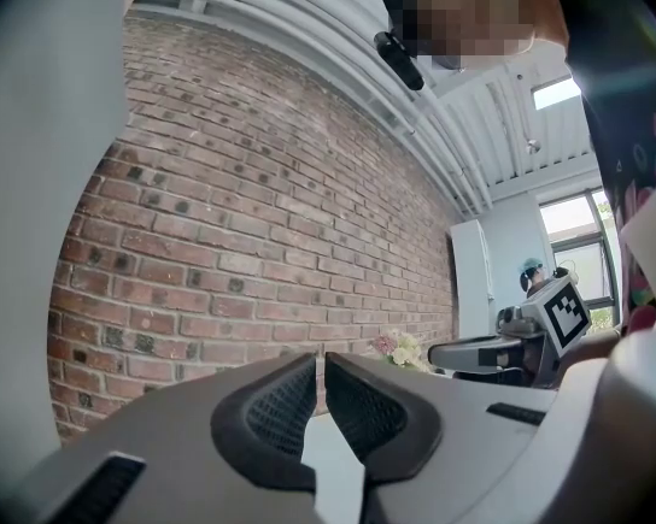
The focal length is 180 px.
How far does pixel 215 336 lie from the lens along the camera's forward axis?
398mm

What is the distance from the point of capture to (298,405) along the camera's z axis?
80 millimetres

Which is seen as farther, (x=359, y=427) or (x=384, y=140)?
(x=384, y=140)

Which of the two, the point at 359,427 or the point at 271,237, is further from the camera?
the point at 271,237

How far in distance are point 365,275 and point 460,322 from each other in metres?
1.23

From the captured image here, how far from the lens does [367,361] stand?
93 millimetres

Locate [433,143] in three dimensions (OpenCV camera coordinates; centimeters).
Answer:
(103.7, -115.2, 146.9)

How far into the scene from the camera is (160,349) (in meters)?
0.31

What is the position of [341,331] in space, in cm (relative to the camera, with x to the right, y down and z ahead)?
(5.3, 26.2, 65.4)

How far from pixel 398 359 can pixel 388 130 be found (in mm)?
1742

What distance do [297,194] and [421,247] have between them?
98.0 cm

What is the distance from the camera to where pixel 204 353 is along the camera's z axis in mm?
373

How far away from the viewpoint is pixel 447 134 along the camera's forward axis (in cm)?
141.8

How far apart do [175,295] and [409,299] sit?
3.493 feet

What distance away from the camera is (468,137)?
1.50 meters

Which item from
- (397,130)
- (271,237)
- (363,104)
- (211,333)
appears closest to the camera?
(211,333)

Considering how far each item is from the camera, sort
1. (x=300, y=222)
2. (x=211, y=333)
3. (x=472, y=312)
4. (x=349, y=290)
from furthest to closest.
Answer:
(x=472, y=312) → (x=349, y=290) → (x=300, y=222) → (x=211, y=333)

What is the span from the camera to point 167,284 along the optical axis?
0.35 metres

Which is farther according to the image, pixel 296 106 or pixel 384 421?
pixel 296 106

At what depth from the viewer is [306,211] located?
2.145 feet

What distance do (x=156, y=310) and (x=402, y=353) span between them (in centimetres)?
63.5

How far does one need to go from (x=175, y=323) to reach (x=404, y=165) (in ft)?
5.67

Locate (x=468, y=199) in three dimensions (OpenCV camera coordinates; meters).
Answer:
(1.955, -0.872, 2.124)
